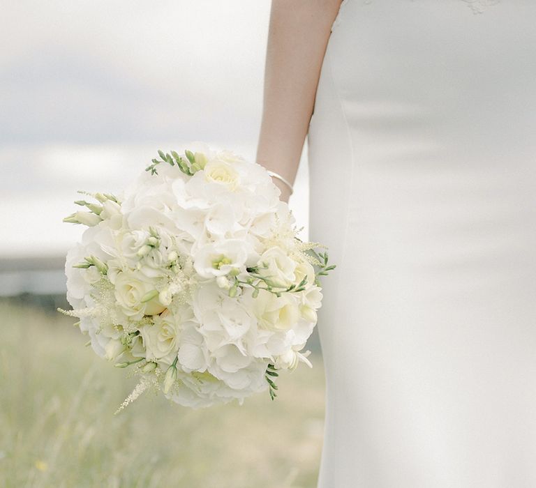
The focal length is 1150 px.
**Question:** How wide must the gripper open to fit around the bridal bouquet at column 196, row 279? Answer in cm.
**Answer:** 28 cm

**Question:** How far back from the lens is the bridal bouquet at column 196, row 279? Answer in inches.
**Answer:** 45 in

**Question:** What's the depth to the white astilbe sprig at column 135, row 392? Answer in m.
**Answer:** 1.17 m

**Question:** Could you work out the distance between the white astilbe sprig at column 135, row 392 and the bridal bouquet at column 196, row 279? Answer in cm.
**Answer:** 13 cm

